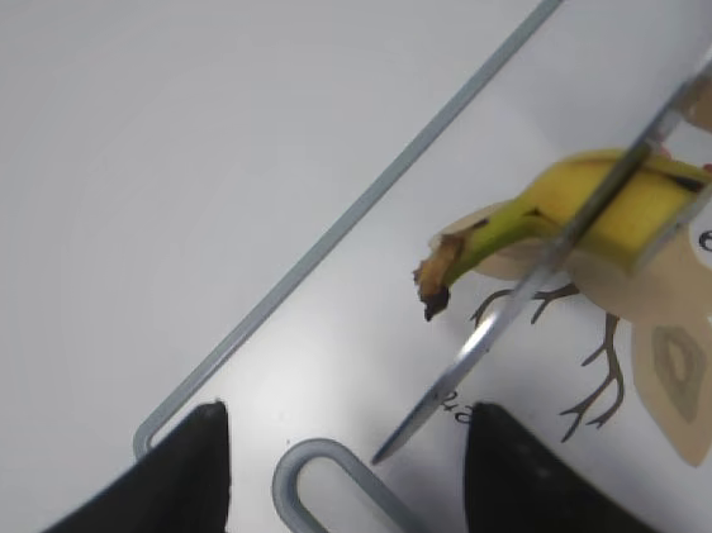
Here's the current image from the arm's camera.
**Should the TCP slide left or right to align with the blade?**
right

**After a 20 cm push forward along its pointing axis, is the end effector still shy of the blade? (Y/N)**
N

